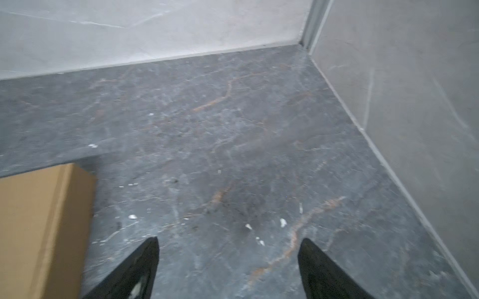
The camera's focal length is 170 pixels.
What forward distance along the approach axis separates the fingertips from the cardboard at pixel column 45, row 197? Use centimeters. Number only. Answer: 9.5
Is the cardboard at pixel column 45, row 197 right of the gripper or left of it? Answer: left
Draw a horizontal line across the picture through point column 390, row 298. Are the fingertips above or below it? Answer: above
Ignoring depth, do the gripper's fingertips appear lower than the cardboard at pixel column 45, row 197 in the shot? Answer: yes
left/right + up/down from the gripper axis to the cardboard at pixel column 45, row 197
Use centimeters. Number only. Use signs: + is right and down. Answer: [-21.7, 4.9]
